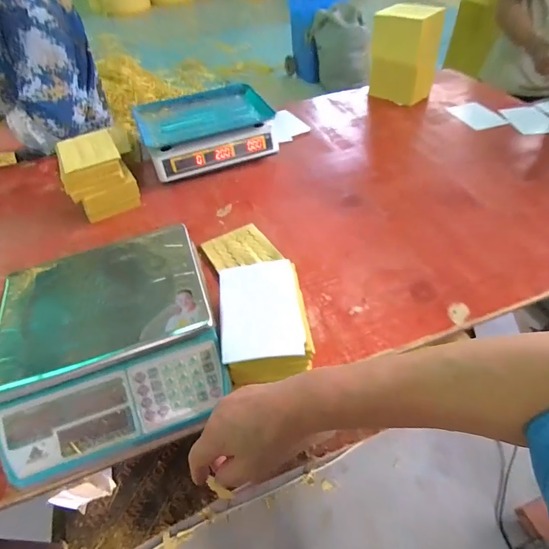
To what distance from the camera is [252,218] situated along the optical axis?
2.520 feet

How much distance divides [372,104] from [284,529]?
4.576 feet

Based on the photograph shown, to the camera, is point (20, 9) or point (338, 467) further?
point (338, 467)

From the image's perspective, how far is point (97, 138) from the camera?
2.597 ft

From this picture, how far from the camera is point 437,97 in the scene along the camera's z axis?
42.77 inches

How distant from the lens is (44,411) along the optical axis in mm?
438

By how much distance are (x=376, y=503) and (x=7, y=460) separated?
43.55 inches

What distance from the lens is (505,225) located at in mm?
677

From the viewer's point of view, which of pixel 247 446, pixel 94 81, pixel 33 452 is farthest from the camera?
pixel 94 81

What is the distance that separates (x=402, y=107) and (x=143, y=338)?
1.006 meters

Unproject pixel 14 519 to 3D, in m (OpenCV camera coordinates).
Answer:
(-0.572, 0.539, 0.748)

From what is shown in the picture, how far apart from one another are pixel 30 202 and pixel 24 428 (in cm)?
70.1

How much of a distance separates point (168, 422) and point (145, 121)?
0.732 m

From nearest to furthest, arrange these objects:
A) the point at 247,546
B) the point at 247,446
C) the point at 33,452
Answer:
the point at 247,446 < the point at 33,452 < the point at 247,546

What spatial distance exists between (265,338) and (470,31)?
2.507 m

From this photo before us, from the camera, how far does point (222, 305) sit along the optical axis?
506mm

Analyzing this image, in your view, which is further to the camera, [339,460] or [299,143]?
[339,460]

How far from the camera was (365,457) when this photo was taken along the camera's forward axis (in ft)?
3.936

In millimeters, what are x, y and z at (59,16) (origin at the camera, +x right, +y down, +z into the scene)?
(-512, -614, 811)

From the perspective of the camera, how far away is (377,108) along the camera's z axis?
3.479ft

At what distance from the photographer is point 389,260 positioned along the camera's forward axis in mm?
641

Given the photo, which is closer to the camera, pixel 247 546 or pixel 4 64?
pixel 4 64

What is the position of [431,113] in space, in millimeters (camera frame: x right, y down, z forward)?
(461, -473, 997)
